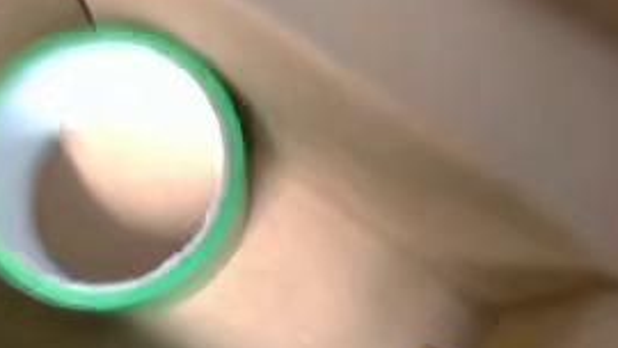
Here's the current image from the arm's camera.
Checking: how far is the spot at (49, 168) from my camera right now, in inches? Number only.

10.9

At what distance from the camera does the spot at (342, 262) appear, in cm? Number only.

27.2

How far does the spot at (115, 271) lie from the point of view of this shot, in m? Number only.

0.267

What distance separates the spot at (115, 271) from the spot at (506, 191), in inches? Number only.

5.7

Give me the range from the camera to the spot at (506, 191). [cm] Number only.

19.1

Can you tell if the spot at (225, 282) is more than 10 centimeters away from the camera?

Yes.

